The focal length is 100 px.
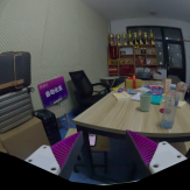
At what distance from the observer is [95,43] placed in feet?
9.079

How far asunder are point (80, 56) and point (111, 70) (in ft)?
5.522

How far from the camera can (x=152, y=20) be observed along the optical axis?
104.58 inches

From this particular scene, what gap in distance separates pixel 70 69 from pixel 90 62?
31.50 inches

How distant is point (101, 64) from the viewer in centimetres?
326.6

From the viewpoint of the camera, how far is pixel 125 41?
3.259 meters

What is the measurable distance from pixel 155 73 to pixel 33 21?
3.498 metres

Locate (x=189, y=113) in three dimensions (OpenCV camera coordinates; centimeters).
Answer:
(67.1, 14.3, 47.6)

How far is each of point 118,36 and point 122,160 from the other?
3797 millimetres

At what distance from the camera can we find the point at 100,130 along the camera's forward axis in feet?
1.697

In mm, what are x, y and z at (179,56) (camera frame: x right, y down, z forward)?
(3108, -1448, 2609)

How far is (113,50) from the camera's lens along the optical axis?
3455 millimetres

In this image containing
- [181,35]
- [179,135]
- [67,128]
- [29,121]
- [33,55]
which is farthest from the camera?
[181,35]

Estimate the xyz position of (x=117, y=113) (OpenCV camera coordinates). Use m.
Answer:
(0.141, 0.121, 0.641)

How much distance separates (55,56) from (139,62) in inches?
110.56

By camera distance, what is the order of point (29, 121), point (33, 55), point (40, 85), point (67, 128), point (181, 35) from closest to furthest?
point (29, 121)
point (33, 55)
point (40, 85)
point (67, 128)
point (181, 35)

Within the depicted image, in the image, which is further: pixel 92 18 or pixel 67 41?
pixel 92 18

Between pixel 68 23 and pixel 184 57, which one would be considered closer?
pixel 68 23

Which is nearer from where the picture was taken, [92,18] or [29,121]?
[29,121]

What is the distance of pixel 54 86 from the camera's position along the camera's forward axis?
171.7cm

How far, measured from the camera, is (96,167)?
968mm

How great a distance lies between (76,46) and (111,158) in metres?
2.257

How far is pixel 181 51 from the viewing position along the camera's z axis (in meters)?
2.499
